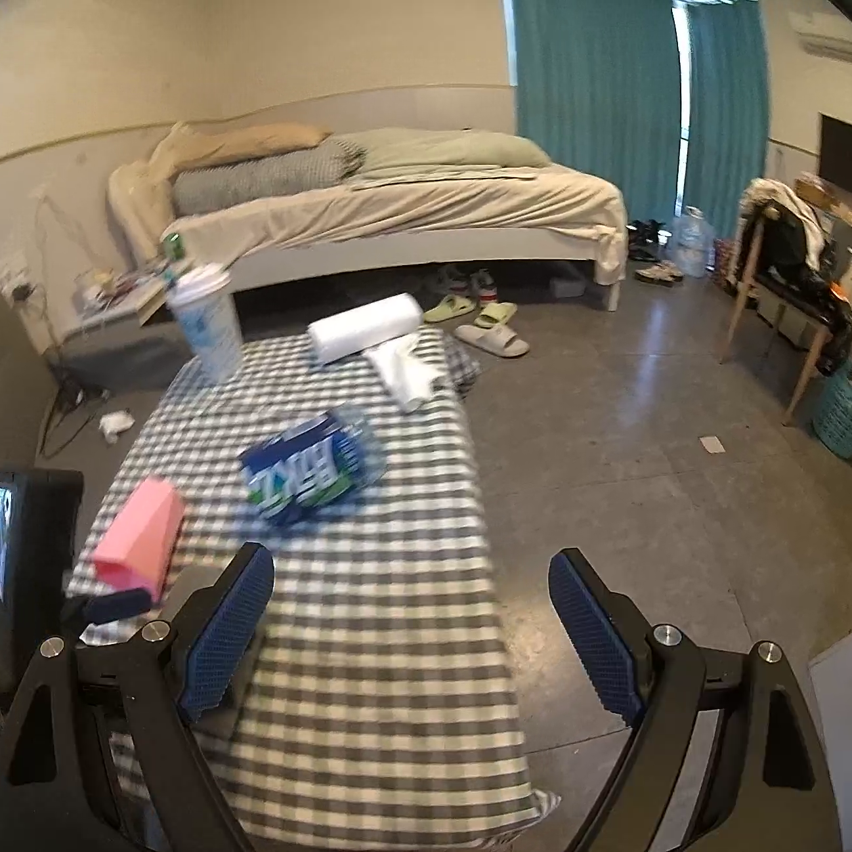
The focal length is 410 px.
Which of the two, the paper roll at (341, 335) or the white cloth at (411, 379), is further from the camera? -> the paper roll
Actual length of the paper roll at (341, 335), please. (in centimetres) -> 14.7 centimetres
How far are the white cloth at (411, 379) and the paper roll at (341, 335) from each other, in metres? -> 0.128 metres
